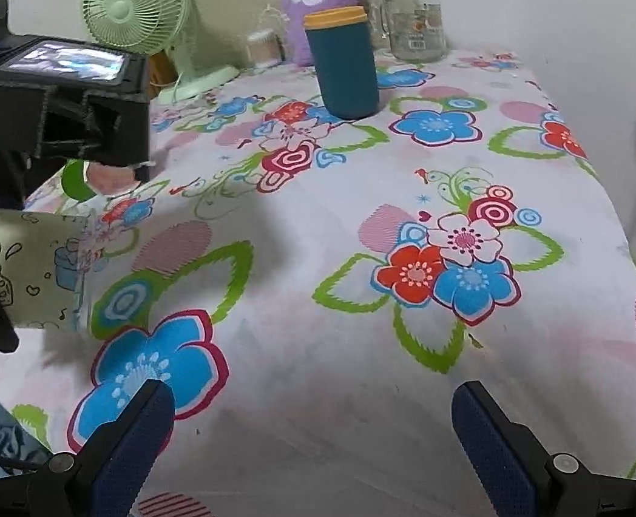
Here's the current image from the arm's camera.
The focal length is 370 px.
Input: How far away does the point at (495, 210) sit from the point where this was shot? No need to be exact.
Output: About 20 centimeters.
Input: How far away does the point at (383, 276) sit from the point where this was shot? No need to be exact.
Output: About 18 centimeters.
Input: How far away does the point at (492, 303) sit from the point where this was shot? No need to be exact.
Output: About 15 centimeters.
